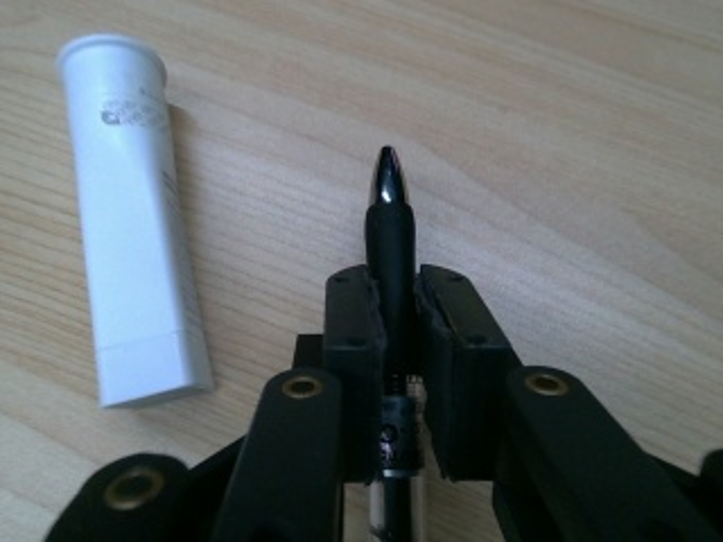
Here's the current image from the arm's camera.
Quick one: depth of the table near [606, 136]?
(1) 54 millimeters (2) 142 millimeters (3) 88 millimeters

2

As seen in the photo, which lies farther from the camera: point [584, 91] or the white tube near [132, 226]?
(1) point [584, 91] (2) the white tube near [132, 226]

1

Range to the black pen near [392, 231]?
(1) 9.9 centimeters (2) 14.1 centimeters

1

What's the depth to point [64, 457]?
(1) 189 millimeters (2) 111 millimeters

2

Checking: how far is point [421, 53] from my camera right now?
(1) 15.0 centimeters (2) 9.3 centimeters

1

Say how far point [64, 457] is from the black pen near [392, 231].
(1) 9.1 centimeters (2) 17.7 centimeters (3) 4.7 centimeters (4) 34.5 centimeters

1

